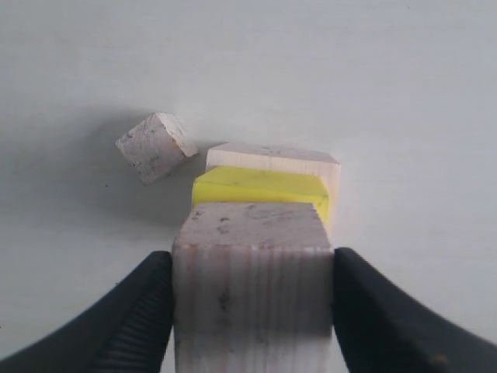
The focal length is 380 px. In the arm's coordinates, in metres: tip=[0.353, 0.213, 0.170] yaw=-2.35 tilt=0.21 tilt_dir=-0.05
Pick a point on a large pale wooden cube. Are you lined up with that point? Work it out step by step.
Large pale wooden cube: at (252, 263)
Where the gripper would land: (252, 279)
Offset right in the picture ≈ 0.001 m
Offset up in the picture ≈ 0.011 m
Picture right, in the arm's axes = (cos(yaw), sin(yaw)) = (cos(-2.35), sin(-2.35)) = (-0.703, -0.711)
Picture up, in the arm's axes = (-sin(yaw), cos(yaw)) = (0.711, -0.703)
Move = offset right × picture right + offset up × picture up = 0.001 × (-0.703, -0.711) + 0.011 × (0.711, -0.703) = (0.007, -0.008) m
Target = tip + move = (0.353, 0.213) + (0.007, -0.008) = (0.360, 0.205) m
Length of the move = √(0.007² + (-0.008)²) = 0.011 m
Lined up (within 0.02 m)? 0.011 < 0.02, so yes
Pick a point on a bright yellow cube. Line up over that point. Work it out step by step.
Bright yellow cube: at (225, 184)
Where the gripper would land: (252, 279)
Offset right in the picture ≈ -0.018 m
Offset up in the picture ≈ 0.017 m
Picture right, in the arm's axes = (cos(yaw), sin(yaw)) = (cos(-2.35), sin(-2.35)) = (-0.703, -0.711)
Picture up, in the arm's axes = (-sin(yaw), cos(yaw)) = (0.711, -0.703)
Move = offset right × picture right + offset up × picture up = -0.018 × (-0.703, -0.711) + 0.017 × (0.711, -0.703) = (0.025, 0.001) m
Target = tip + move = (0.353, 0.213) + (0.025, 0.001) = (0.378, 0.214) m
Length of the move = √(0.025² + 0.001²) = 0.025 m
Lined up to begin with (within 0.02 m)? 0.025 ≥ 0.02, so no
